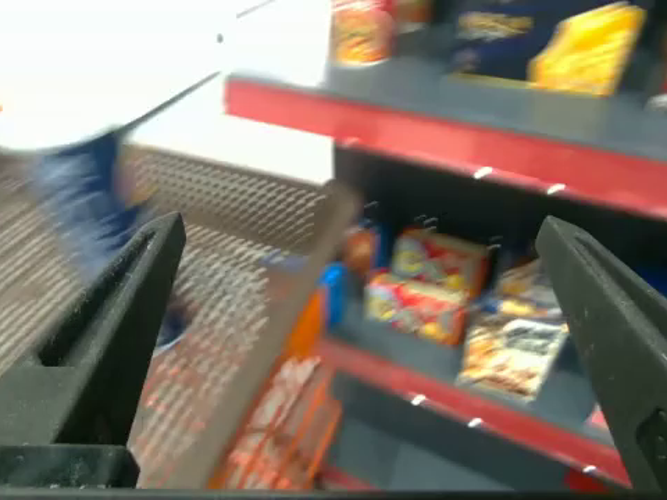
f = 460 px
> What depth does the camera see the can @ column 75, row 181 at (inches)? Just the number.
11.5
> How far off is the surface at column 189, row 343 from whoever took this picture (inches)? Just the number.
17.1
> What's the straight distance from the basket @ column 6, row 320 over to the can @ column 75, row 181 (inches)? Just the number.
10.4
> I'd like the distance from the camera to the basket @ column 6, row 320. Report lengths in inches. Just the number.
18.1
